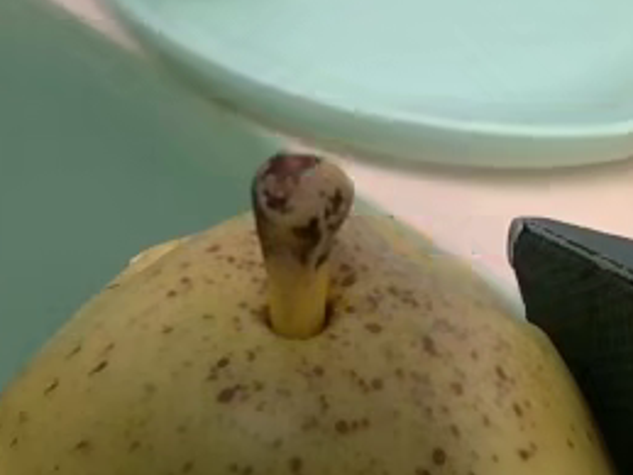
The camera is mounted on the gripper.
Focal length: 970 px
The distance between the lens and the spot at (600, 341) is 8.6 centimetres.
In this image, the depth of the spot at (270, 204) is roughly 6.7 centimetres.
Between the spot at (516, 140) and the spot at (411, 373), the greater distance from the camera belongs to the spot at (516, 140).
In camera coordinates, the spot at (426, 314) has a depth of 7.5 centimetres.
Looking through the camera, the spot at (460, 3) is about 24.4 centimetres away.
